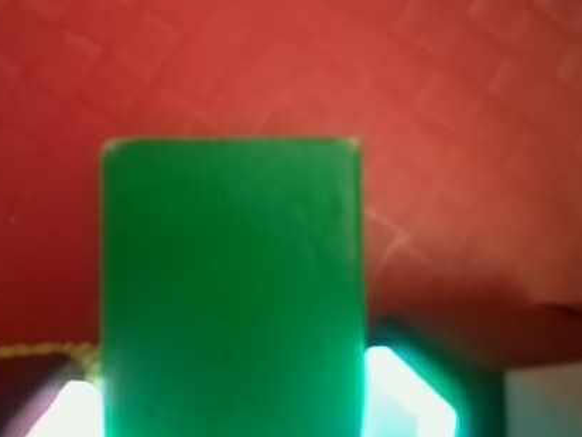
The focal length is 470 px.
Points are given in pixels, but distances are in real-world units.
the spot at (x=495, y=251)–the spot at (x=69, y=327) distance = 2.7 inches
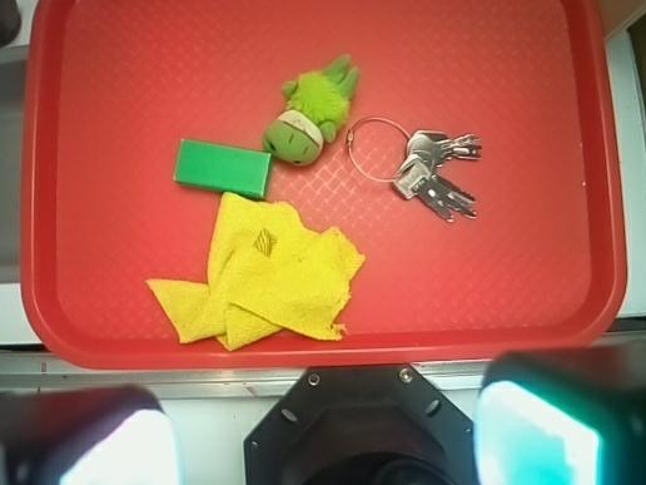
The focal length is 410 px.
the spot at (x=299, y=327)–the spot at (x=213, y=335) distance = 2.2 inches
